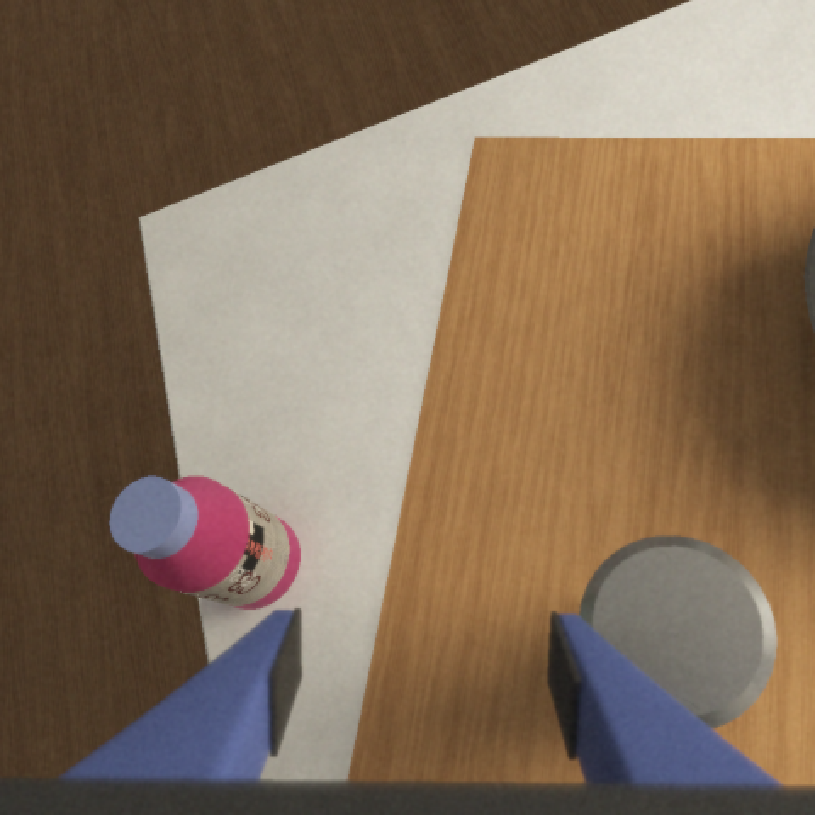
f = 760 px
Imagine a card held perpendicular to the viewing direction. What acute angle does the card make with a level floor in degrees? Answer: 26°
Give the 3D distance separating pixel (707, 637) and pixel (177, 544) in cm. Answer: 20 cm
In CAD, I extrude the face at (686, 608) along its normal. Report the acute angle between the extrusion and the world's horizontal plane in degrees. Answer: 90°
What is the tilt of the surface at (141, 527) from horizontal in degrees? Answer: 0°
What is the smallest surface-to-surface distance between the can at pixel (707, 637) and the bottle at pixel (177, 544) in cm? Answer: 15 cm
